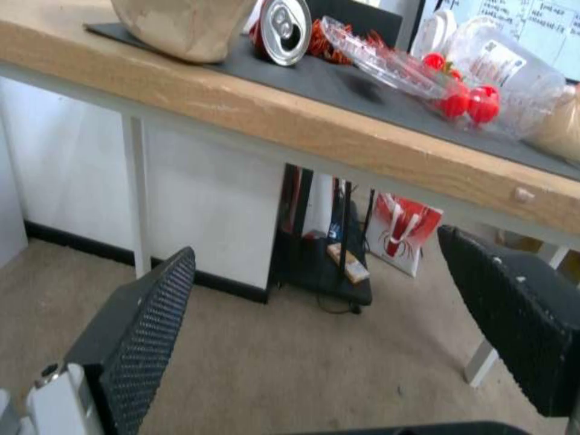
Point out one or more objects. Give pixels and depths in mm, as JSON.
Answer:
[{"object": "crushed can", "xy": [284, 30], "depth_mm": 279}]

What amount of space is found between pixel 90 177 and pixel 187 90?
95.4 centimetres

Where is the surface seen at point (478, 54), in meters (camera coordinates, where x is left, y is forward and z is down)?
(-0.236, 0.367, -0.160)

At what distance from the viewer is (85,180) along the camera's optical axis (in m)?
0.952

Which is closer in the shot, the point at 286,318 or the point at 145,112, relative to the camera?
the point at 145,112

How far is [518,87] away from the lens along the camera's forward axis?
0.325 m

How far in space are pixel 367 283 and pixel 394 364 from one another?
24.7 centimetres

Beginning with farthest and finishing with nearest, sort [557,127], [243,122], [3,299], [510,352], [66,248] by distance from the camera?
[66,248] > [3,299] > [557,127] > [243,122] > [510,352]

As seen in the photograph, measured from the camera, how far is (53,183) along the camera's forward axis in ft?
3.168

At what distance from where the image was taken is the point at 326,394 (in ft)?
2.881

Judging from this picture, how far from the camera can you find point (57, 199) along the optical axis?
989mm

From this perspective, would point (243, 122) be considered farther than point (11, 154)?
No

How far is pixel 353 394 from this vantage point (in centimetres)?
89.9

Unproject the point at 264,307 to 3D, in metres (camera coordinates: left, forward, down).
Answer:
(0.097, 1.063, 0.229)

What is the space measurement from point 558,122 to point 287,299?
0.940m

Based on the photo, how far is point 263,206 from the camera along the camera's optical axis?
933mm

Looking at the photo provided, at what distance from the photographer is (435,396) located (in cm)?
95.9

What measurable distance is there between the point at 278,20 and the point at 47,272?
42.63 inches
